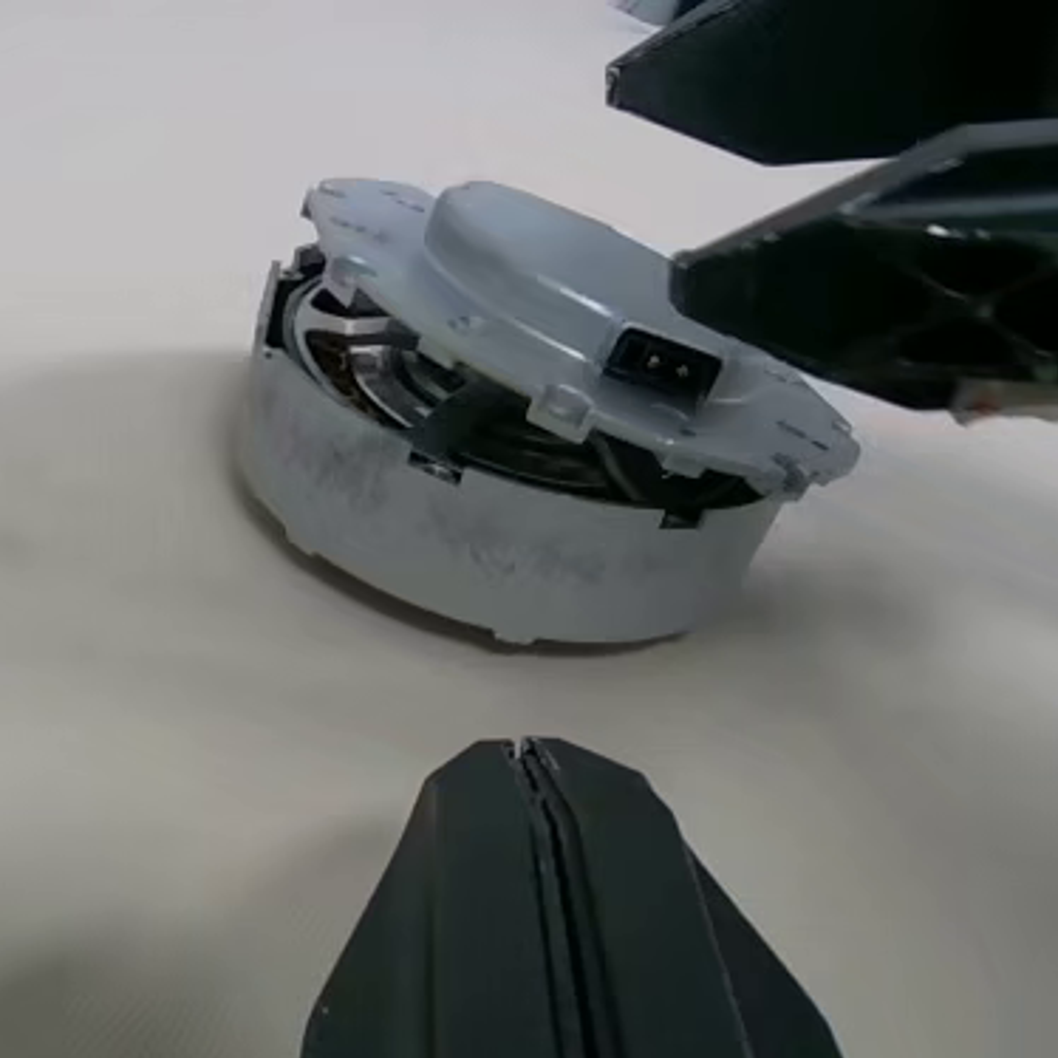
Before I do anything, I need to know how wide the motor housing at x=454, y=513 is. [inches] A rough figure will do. 3 in.
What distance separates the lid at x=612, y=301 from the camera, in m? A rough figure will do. 0.15 m.
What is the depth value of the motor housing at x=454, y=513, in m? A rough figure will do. 0.16 m.
